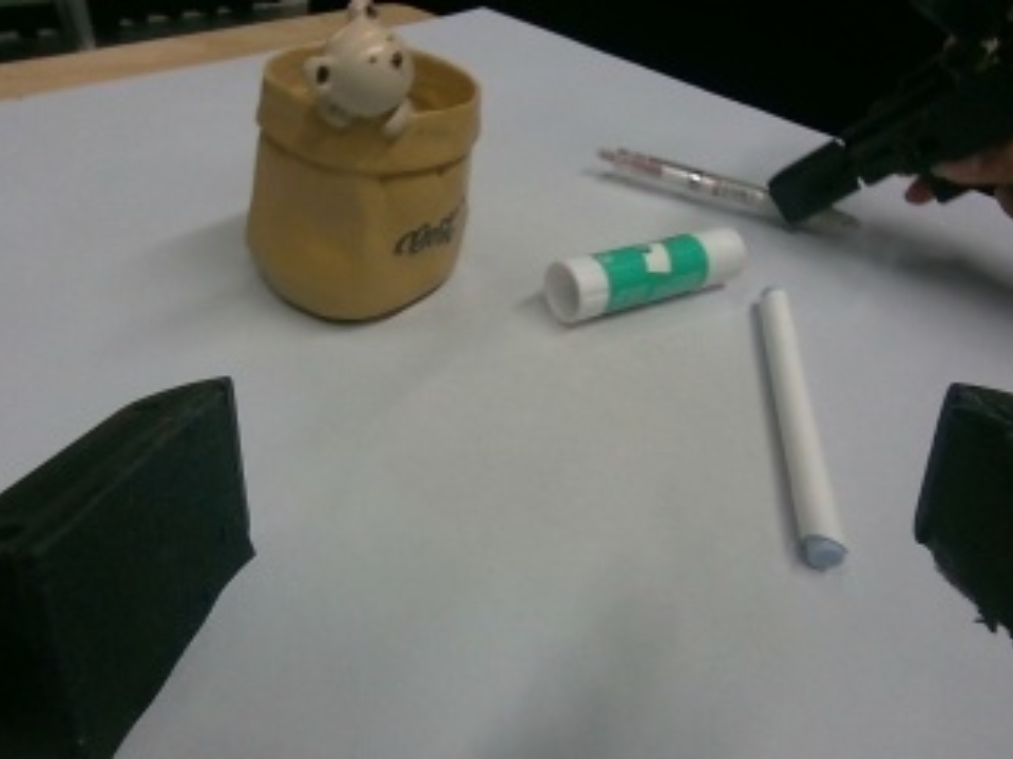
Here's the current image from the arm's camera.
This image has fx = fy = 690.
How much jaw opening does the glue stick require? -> 2.5 centimeters
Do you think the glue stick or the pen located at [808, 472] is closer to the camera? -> the pen
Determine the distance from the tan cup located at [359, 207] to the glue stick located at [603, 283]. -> 9.9 centimeters
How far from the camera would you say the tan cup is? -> 22.5 centimeters
